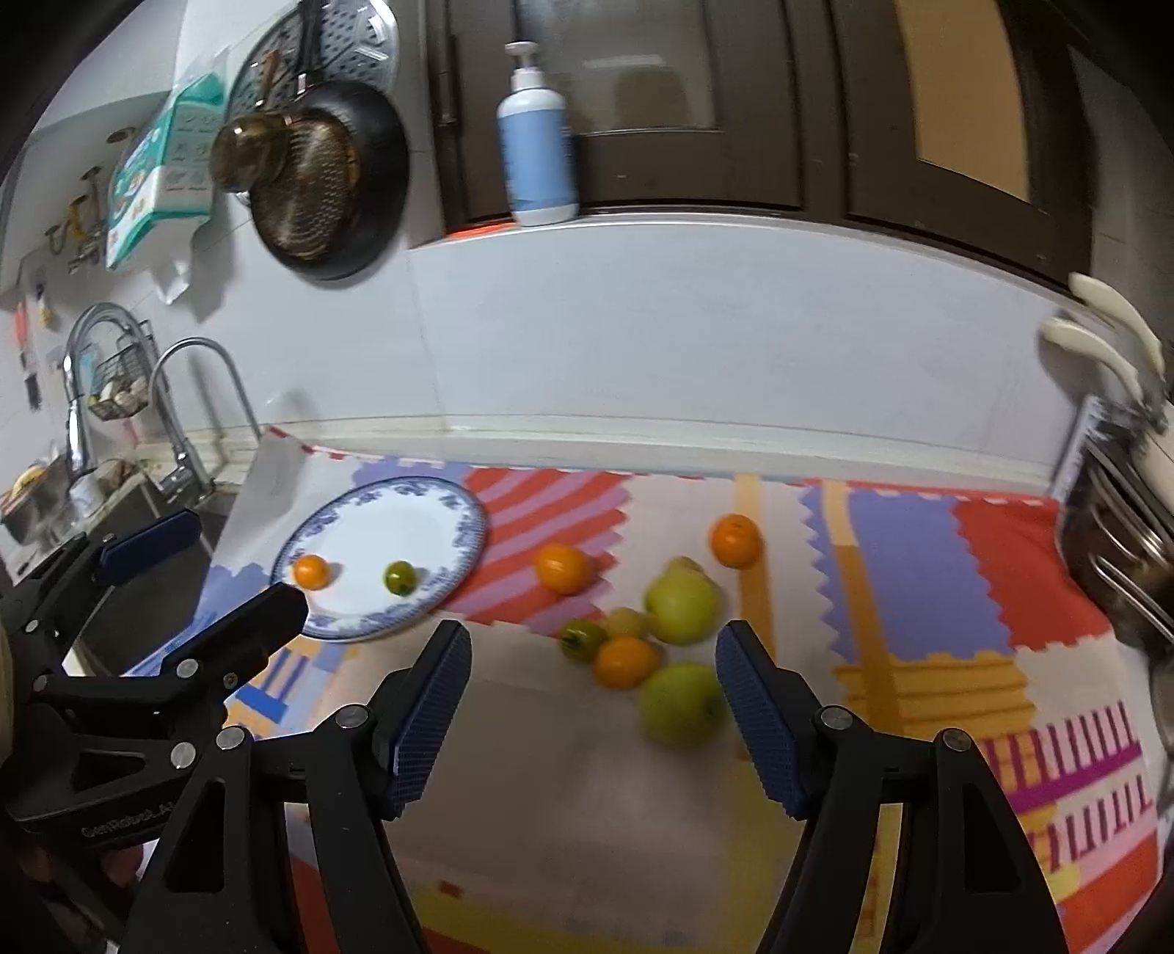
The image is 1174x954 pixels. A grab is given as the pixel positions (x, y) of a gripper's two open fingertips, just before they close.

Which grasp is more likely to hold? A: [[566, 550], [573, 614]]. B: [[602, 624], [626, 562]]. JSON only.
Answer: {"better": "A", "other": "misses"}

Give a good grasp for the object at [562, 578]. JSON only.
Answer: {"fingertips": [[511, 584], [619, 584]]}

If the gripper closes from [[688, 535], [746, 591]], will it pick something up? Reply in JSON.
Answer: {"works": false, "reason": "slips"}

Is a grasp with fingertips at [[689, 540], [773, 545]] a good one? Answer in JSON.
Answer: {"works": true}

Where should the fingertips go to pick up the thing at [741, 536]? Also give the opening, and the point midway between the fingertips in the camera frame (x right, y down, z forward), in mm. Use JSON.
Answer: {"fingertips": [[692, 569], [770, 532]], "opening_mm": 81, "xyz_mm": [110, 35, 343]}

